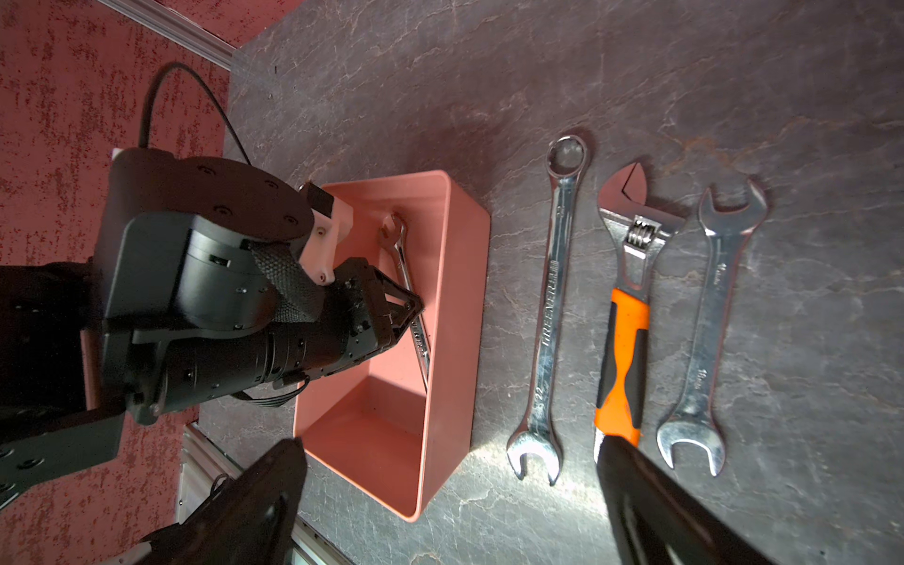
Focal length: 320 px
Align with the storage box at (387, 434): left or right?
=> left
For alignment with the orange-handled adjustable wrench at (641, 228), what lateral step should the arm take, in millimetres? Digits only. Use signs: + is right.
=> 135
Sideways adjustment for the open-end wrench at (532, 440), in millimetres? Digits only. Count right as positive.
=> 69
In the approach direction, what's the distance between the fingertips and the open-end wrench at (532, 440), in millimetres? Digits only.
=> 115
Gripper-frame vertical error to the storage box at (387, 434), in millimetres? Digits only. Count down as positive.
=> 192
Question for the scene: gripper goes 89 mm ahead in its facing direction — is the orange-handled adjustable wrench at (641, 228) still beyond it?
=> Yes.
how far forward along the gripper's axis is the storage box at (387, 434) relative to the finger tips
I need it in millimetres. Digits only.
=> 161
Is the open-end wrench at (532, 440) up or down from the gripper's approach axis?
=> down
